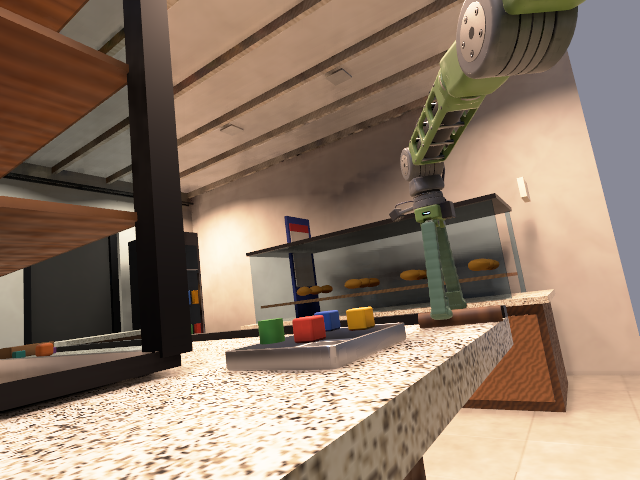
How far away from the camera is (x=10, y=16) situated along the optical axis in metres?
0.555

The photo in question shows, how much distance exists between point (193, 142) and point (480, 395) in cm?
428.7

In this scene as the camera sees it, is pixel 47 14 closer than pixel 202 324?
Yes

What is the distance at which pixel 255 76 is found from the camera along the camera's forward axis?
372.4cm

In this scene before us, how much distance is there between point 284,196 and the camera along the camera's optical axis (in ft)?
18.842

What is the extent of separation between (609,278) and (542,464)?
226.3 centimetres

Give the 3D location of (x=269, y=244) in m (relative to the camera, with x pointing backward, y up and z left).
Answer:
(-5.853, -0.069, 0.772)

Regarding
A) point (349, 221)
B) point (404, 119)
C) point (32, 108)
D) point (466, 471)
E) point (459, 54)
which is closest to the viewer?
point (459, 54)

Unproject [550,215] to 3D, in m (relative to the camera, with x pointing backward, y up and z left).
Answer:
(-3.816, 0.244, -2.297)

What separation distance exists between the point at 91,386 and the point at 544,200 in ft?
13.951

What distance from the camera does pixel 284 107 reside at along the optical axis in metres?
4.380

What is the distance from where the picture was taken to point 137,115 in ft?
2.219

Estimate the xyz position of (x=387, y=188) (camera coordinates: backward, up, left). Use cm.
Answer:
(-481.6, 64.8, -84.9)

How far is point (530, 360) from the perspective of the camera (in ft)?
9.295

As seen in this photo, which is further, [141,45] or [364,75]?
[364,75]

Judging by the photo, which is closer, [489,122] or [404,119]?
[489,122]

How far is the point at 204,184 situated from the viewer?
21.662ft

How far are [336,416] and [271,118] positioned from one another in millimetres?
4633

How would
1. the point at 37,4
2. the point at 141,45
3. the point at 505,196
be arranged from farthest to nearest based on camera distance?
the point at 505,196, the point at 37,4, the point at 141,45

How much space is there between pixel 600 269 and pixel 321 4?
3.369 m

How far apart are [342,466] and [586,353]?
14.013 ft

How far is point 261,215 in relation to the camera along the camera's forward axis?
19.620 ft

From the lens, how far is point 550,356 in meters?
2.799
